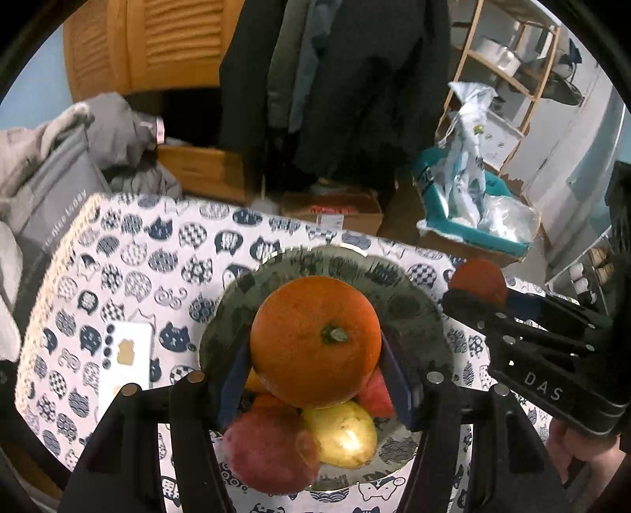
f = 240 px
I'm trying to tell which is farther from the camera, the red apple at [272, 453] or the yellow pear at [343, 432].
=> the yellow pear
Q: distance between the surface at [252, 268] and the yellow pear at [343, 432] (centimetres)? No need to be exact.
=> 20 centimetres
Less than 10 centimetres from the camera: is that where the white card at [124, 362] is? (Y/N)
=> N
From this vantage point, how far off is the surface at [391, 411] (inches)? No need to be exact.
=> 7 inches
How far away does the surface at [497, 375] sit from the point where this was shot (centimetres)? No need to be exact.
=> 8 centimetres
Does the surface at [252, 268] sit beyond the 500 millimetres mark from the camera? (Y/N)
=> N
